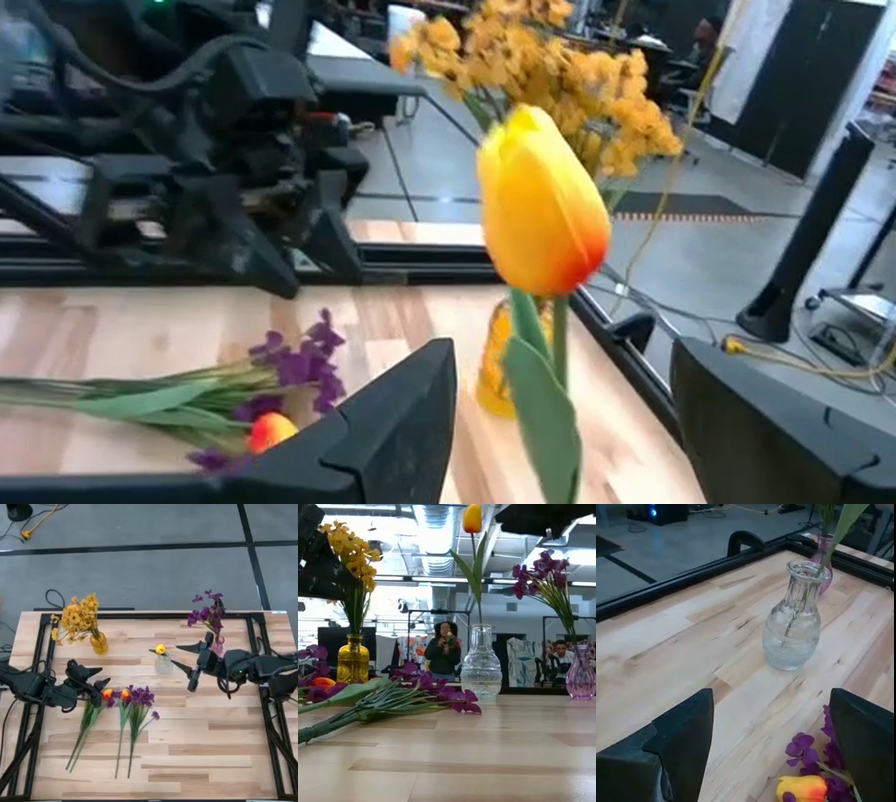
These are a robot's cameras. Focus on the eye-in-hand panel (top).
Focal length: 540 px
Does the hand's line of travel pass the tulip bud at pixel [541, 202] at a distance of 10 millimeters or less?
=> No.
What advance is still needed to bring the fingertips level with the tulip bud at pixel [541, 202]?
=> 0.028 meters.
